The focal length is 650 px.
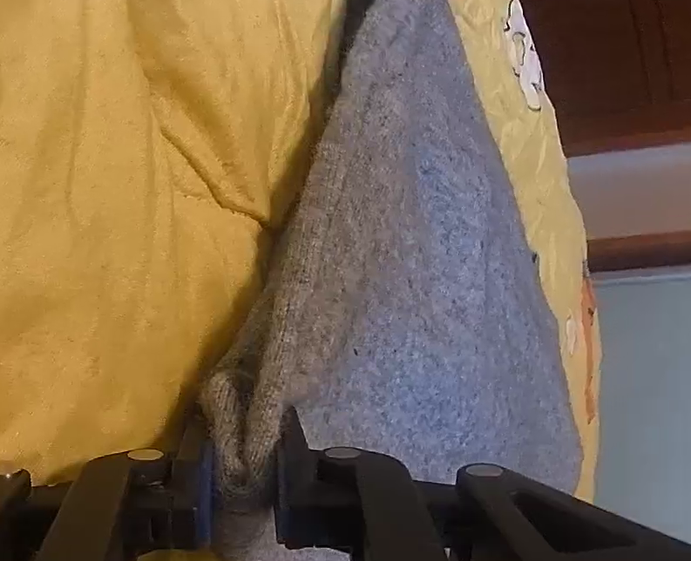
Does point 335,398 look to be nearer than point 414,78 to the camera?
Yes

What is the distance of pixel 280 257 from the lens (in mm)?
164

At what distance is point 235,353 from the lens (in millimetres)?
145

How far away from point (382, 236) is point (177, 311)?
75 mm

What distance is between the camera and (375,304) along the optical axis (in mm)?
187

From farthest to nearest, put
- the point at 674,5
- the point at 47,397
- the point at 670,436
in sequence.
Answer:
the point at 674,5
the point at 670,436
the point at 47,397

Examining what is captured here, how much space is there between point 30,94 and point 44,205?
2.1cm

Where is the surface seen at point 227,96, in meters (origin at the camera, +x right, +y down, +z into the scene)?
(-0.028, -0.046, 0.155)

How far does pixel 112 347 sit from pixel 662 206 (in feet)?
8.438

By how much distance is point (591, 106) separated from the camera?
2.435 m

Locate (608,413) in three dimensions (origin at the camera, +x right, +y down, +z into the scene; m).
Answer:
(0.566, 0.278, 1.292)

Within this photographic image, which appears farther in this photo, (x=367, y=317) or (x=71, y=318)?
(x=367, y=317)

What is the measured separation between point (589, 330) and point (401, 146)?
25.52 inches

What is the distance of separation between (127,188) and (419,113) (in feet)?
0.445

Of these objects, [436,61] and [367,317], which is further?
[436,61]

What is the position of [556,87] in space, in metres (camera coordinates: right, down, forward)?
(0.849, -0.743, 2.407)

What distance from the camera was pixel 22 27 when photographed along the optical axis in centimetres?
10.2

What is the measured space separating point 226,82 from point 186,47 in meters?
0.017

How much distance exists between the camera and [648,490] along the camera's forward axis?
44.71 inches

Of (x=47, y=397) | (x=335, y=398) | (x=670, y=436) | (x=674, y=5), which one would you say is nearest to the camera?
(x=47, y=397)

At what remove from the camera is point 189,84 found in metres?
0.145

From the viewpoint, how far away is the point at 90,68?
0.386 ft

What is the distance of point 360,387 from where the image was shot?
17.1 cm
